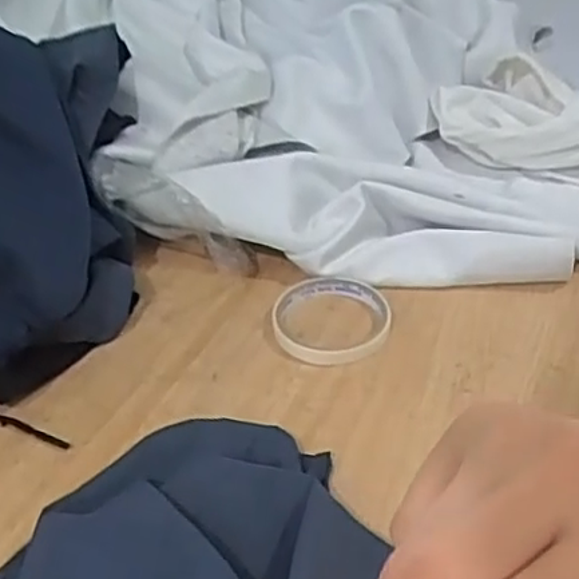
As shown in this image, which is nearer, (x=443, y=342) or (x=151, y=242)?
(x=443, y=342)

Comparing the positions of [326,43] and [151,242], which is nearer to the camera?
[151,242]

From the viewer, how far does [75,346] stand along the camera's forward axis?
581 millimetres

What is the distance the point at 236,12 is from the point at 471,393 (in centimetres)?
46.7

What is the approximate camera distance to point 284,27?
797mm

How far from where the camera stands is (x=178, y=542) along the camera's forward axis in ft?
1.38

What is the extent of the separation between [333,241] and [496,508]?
1.593ft

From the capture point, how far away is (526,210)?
66.1 centimetres

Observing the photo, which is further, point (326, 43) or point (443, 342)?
point (326, 43)

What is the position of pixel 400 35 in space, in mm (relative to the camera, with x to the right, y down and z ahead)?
(115, -257, 827)

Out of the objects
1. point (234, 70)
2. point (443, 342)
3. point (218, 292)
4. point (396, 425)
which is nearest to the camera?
point (396, 425)

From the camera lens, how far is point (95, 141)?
66.0cm

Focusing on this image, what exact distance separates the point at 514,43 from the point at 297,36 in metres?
0.29

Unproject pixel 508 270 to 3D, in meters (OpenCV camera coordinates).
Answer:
(0.173, -0.015, 0.612)

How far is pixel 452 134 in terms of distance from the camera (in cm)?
78.0

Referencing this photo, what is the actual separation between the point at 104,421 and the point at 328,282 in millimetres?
203

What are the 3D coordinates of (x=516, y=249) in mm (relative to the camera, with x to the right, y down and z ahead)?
(178, -32, 609)

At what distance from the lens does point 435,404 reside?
532mm

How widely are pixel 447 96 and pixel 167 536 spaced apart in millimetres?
532

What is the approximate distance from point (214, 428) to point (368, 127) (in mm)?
382

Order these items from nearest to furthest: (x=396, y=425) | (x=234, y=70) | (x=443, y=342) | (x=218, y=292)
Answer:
1. (x=396, y=425)
2. (x=443, y=342)
3. (x=218, y=292)
4. (x=234, y=70)

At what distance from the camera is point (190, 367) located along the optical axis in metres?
0.57

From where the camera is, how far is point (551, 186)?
0.74 metres
